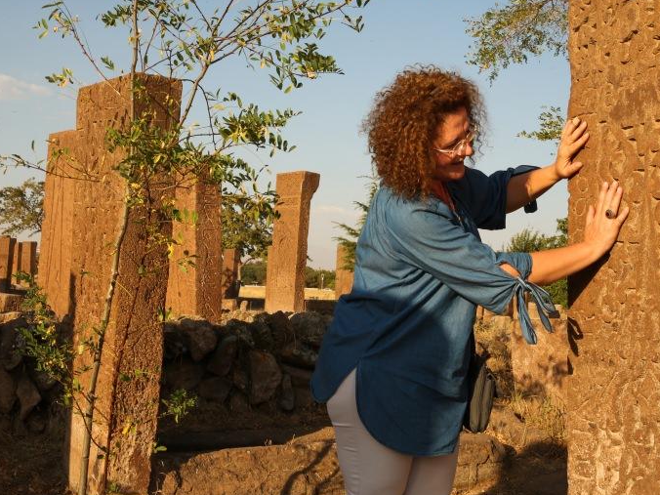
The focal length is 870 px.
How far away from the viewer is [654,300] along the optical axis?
283cm

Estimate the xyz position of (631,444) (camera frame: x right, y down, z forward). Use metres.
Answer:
(1.01, 0.66, 2.95)

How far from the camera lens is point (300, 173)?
12520 millimetres

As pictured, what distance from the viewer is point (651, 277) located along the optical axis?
283 cm

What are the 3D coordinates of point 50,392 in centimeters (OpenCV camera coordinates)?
(-209, 108, 658)

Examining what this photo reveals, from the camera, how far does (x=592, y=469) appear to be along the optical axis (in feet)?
10.2

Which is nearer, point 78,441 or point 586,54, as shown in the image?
point 586,54

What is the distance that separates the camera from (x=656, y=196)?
2.82 meters

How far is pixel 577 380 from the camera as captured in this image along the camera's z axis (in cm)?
316

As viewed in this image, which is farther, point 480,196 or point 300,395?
point 300,395

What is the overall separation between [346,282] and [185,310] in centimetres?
700

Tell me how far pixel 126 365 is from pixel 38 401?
1.71 metres

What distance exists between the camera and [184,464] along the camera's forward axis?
5354 millimetres

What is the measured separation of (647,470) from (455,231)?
1.04m

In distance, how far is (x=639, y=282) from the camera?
2.88 m

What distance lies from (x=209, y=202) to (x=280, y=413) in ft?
11.4

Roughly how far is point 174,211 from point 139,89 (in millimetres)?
614

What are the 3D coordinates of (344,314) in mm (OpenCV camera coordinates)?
(47, 222, 2887)

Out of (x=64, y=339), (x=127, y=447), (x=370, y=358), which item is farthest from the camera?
(x=64, y=339)

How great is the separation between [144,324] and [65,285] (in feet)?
13.0

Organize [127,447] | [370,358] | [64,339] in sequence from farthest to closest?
[64,339] → [127,447] → [370,358]

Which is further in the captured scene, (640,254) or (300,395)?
(300,395)

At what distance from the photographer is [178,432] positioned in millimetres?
6475
